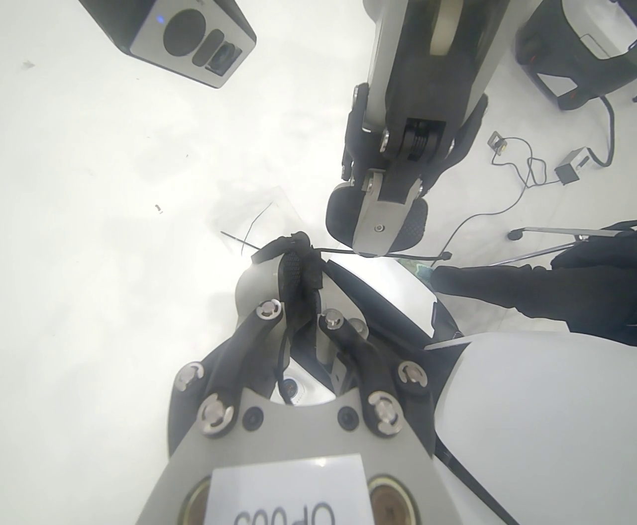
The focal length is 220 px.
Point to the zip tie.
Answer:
(334, 249)

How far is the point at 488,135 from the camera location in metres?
1.346

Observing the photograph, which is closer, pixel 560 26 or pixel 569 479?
pixel 569 479

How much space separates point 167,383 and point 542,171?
2.191 meters

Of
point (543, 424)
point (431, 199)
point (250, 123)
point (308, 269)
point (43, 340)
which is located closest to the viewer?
point (308, 269)

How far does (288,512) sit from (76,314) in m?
0.313

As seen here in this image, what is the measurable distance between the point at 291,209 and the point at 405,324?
562 millimetres

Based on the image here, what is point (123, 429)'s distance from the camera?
240 mm

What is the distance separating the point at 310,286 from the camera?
0.396 ft

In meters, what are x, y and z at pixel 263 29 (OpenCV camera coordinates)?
(-0.065, -0.345, 0.331)

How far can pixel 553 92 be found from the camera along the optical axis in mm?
1492

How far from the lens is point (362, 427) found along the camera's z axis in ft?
0.199

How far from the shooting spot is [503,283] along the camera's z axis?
734mm

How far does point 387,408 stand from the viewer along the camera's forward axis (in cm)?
6.2

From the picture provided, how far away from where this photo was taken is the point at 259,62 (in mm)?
324

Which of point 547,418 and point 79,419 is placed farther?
point 79,419

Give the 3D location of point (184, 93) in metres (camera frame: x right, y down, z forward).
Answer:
(-0.161, -0.221, 0.293)

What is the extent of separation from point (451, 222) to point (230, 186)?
1.290m
